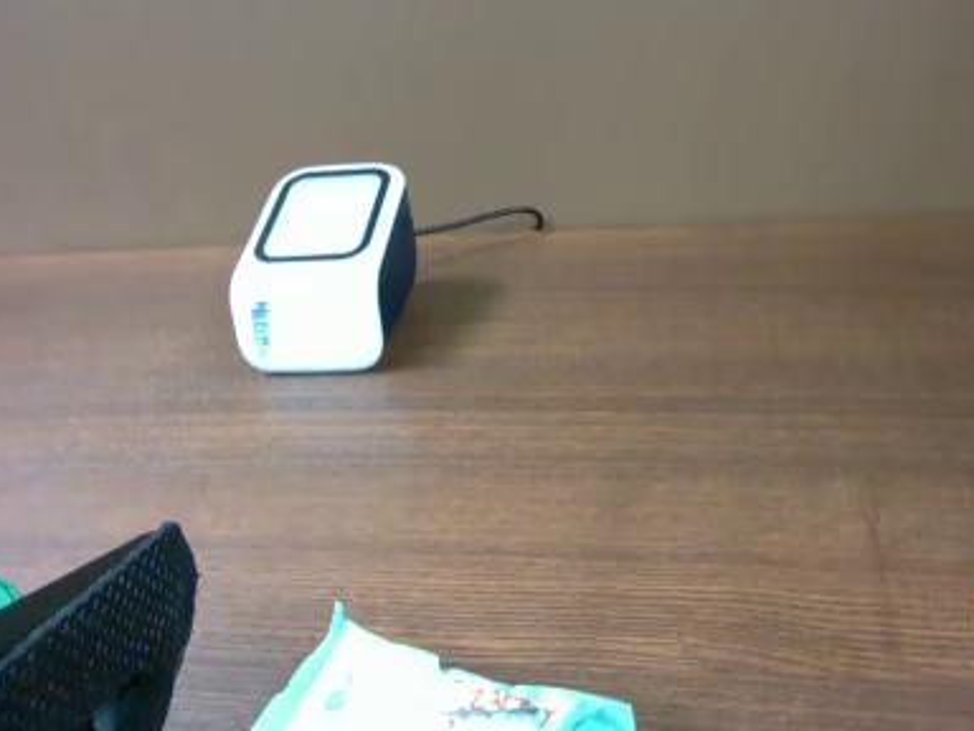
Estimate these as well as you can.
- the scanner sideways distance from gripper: Left 15.2 centimeters.
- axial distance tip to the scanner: 35.3 centimeters.
